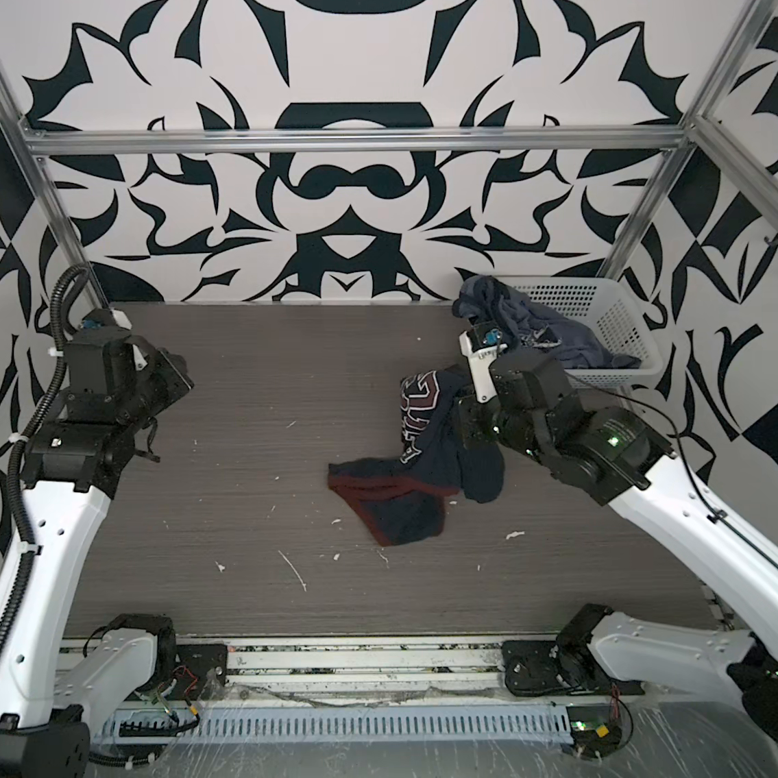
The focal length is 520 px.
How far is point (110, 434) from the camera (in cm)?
48.8
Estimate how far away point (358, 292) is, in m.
1.262
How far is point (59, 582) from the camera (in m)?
0.430
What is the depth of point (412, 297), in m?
1.273
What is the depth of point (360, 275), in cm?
122.8
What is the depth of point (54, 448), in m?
0.475
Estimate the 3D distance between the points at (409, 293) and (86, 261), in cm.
75.5
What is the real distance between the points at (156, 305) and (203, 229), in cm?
25.5
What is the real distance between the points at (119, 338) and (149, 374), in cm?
11.1
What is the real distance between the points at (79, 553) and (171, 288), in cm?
87.6
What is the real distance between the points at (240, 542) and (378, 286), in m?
0.665
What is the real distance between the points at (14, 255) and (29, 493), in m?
0.668
